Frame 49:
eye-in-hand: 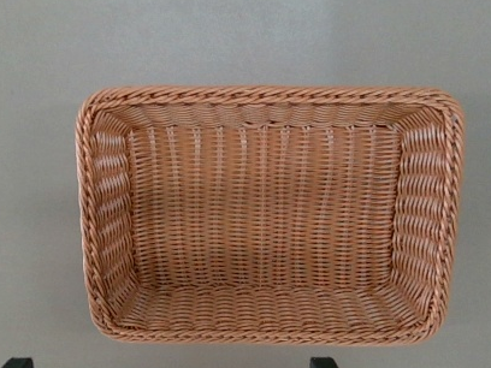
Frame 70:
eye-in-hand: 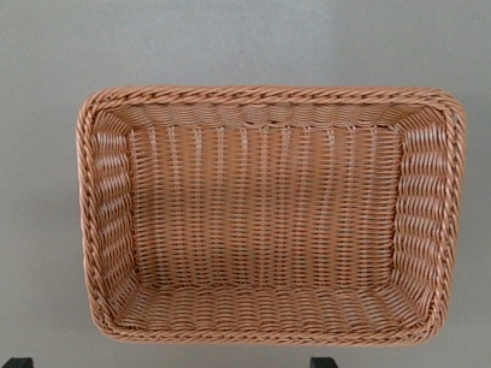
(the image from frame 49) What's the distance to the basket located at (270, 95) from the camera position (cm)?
Around 40.4 cm.
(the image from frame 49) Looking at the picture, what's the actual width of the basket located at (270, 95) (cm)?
Around 23.7 cm.
